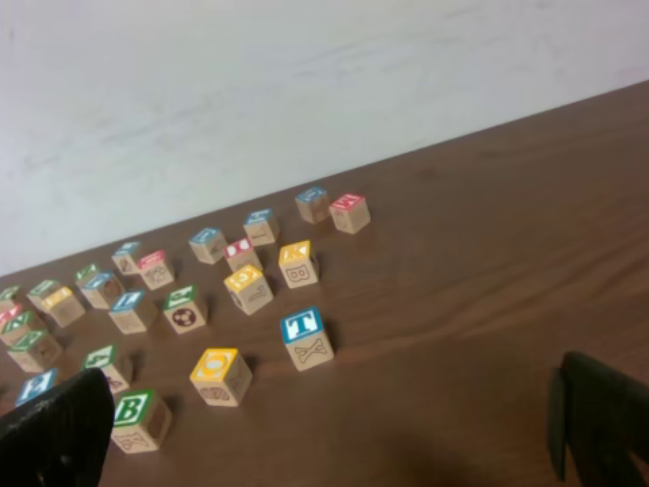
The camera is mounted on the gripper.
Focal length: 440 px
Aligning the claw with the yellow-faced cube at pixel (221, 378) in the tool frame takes 3 inches left and 6 inches down.
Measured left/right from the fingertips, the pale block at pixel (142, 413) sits 5 inches left.
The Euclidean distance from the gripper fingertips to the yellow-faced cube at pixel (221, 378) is 9 inches.
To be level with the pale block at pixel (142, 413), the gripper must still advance 6 inches.
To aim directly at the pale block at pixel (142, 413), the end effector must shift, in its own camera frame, down.
